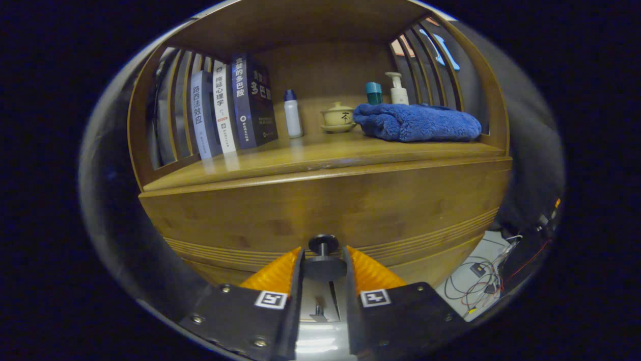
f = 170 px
Determine whether the point at (325,86) or the point at (226,156) is closer to the camera. The point at (226,156)
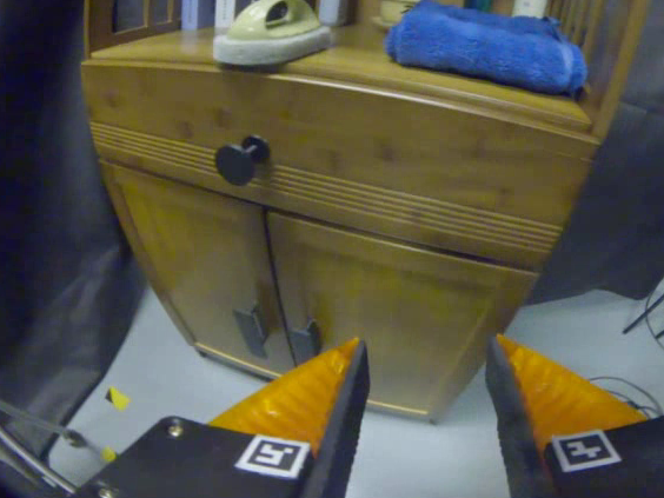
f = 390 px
Determine whether the point at (651,432) or the point at (487,466) is closer to the camera. The point at (651,432)
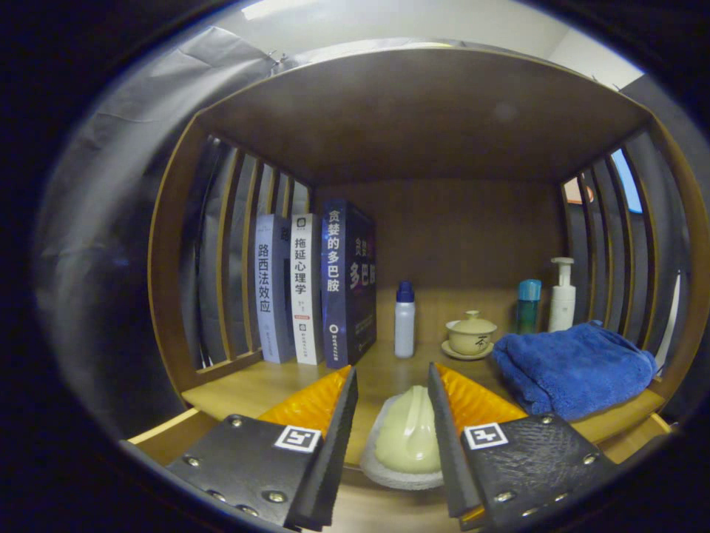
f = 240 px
Determine whether the point at (368,223) or the point at (292,346) is closer to the camera. The point at (292,346)
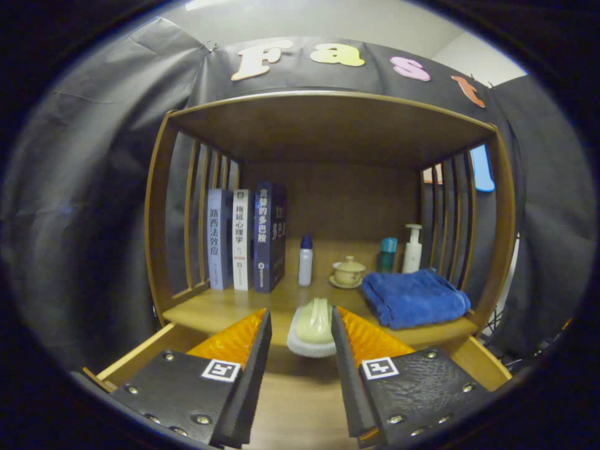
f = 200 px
Determine whether the point at (168,192) or the point at (368,279) is closer to the camera. The point at (368,279)
